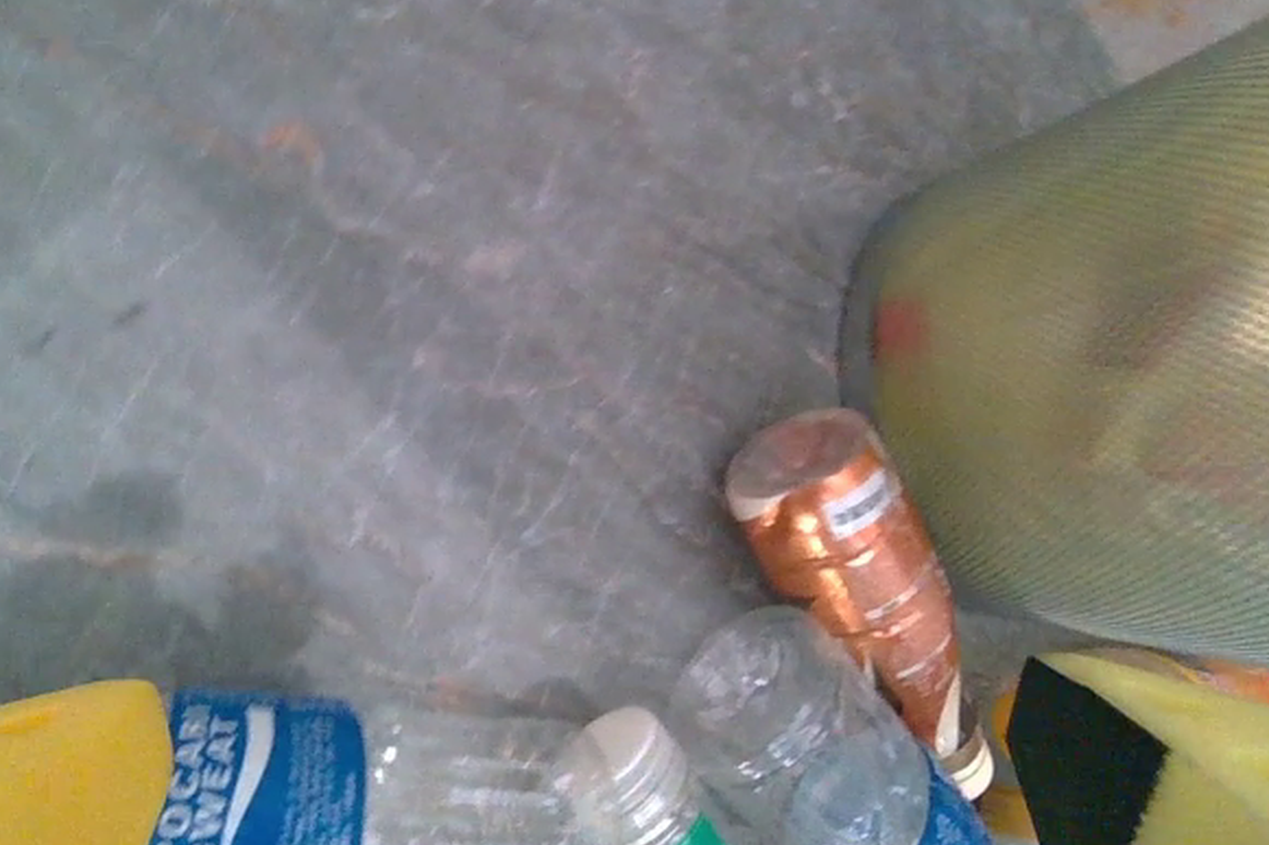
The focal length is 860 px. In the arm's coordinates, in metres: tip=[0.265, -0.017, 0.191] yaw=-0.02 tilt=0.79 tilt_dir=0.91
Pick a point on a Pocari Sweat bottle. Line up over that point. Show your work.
Pocari Sweat bottle: at (306, 800)
Spot straight below the gripper: (274, 591)
Offset right in the image ~ -0.002 m
Offset up in the image ~ -0.042 m
Image right, in the arm's axes = (cos(yaw), sin(yaw)) = (cos(-0.02), sin(-0.02)) = (1.000, -0.020)
Image up, in the arm's axes = (-sin(yaw), cos(yaw)) = (0.020, 1.000)
Move = offset right * image right + offset up * image up = -0.002 * (1.000, -0.020) + (-0.042) * (0.020, 1.000) = (-0.003, -0.042) m
Goal = tip + move = (0.265, -0.017) + (-0.003, -0.042) = (0.262, -0.059) m
Distance to move = sqrt((-0.003)**2 + (-0.042)**2) = 0.042 m
Lined up before moving (within 0.02 m)? 0.042 >= 0.02, so no
